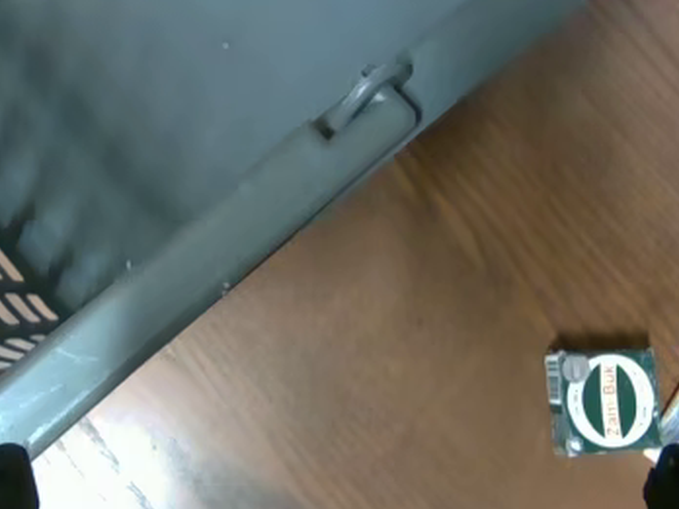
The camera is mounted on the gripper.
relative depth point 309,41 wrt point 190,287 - 25.3 cm
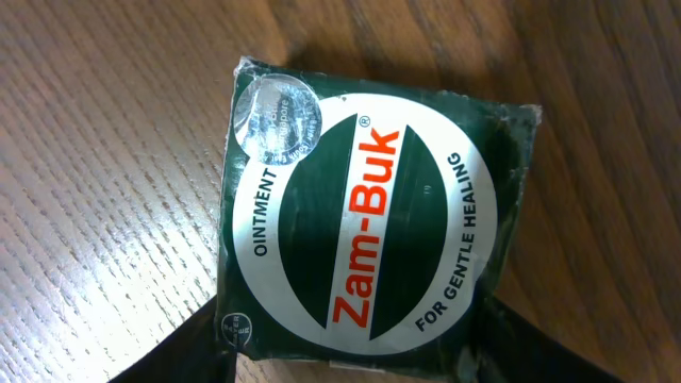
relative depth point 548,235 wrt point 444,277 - 2.5 cm
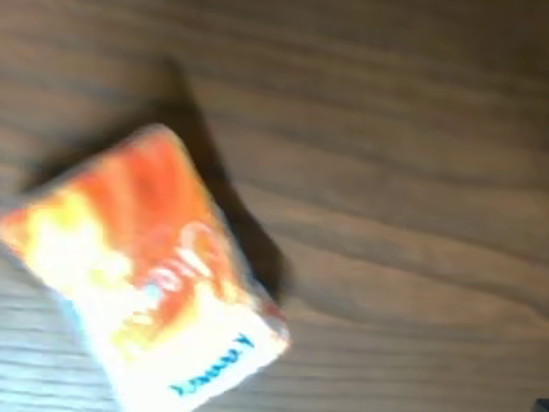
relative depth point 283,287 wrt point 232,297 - 3.9 cm
